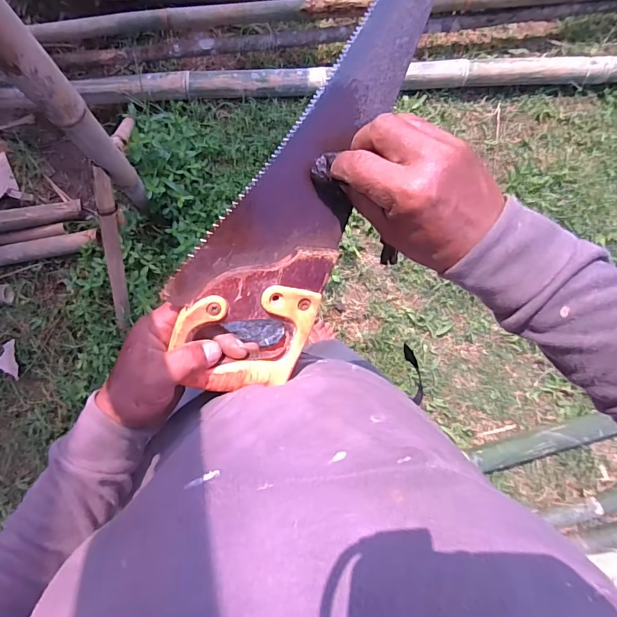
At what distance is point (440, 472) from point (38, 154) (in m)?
1.569

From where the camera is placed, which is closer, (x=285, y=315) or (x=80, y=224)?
(x=285, y=315)

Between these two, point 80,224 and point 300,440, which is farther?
point 80,224

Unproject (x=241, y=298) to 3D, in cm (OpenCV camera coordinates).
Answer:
(-5.8, -1.0, 33.2)

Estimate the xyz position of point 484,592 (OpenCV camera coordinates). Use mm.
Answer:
(68, 111, 188)

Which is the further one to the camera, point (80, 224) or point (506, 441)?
point (506, 441)

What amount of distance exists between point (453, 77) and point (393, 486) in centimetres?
145.9

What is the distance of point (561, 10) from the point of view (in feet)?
4.490

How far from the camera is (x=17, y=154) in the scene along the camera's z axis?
125.5 centimetres

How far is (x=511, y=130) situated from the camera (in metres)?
1.393

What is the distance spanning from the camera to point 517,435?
1449 millimetres

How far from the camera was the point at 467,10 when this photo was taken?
4.289 ft

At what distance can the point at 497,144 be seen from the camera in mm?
1371

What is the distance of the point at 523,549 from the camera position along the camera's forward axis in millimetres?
210

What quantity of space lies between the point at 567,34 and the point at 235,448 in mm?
1871

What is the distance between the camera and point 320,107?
0.306 metres

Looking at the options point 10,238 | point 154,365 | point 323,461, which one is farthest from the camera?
point 10,238

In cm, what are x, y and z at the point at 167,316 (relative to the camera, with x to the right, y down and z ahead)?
(-12.2, 0.5, 33.7)

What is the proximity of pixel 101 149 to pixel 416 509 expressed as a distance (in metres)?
0.762

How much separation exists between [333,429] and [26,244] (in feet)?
4.534

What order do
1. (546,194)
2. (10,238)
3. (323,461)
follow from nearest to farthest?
(323,461), (10,238), (546,194)

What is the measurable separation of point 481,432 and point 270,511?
1.369 meters

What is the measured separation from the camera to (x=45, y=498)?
313mm
